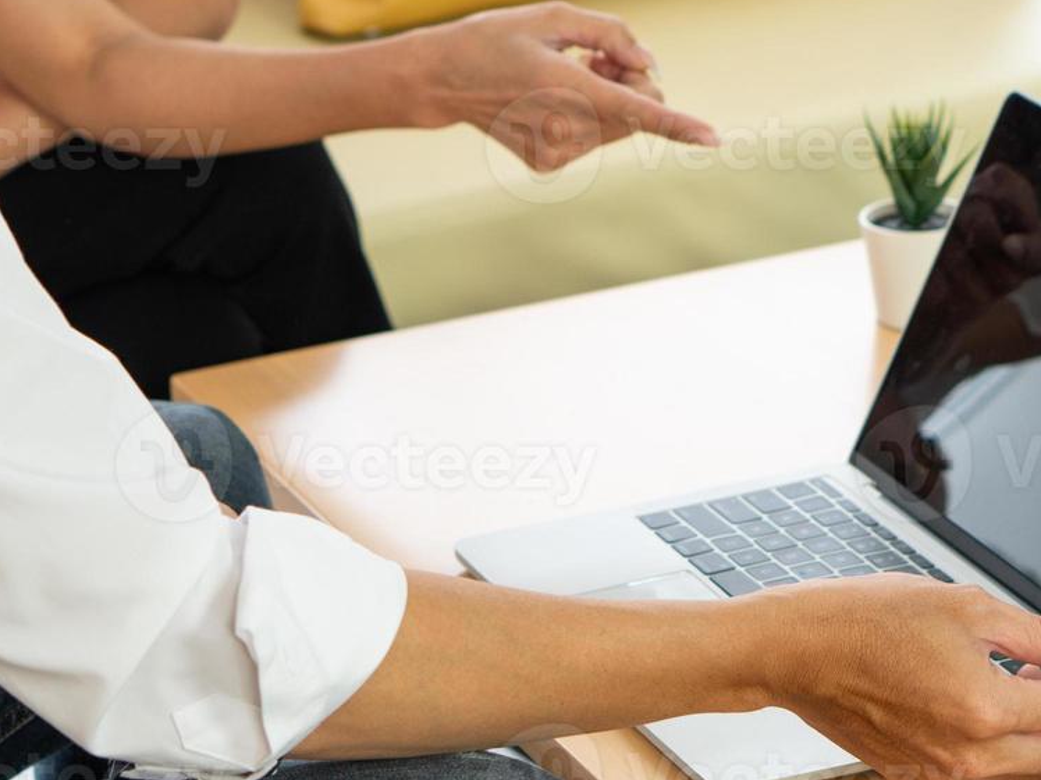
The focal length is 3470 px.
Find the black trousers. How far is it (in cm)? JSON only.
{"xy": [192, 252], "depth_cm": 234.7}
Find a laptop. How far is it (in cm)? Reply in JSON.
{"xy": [997, 427], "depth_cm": 173.4}
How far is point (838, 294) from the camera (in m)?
2.104
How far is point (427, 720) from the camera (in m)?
1.421
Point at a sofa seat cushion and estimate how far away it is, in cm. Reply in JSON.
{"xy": [763, 118], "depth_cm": 261.3}
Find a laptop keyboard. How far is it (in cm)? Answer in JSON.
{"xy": [792, 541], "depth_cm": 174.4}
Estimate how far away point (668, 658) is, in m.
1.447
